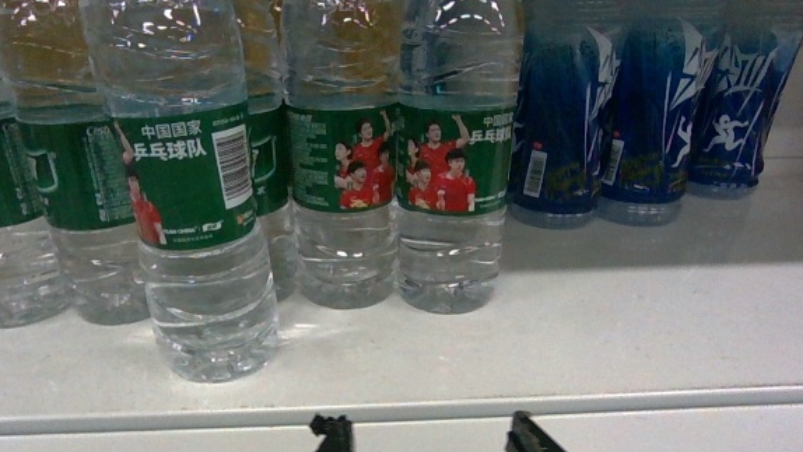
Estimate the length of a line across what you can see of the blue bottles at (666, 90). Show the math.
True span ~ 6.0 cm
Opposite edges: (616, 81), (698, 96)
Apparent span = sqrt((698 - 616)**2 + (96 - 81)**2) = 83 px
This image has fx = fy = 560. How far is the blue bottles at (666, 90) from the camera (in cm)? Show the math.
Distance from the camera = focal length * true span / apparent span = 560 * 6.0 / 83 = 40.5 cm
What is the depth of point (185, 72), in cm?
21.0
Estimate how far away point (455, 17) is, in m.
0.263
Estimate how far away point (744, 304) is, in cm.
34.6
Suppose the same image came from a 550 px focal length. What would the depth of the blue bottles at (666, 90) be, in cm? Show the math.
Distance from the camera = focal length * true span / apparent span = 550 * 6.0 / 83 = 39.8 cm
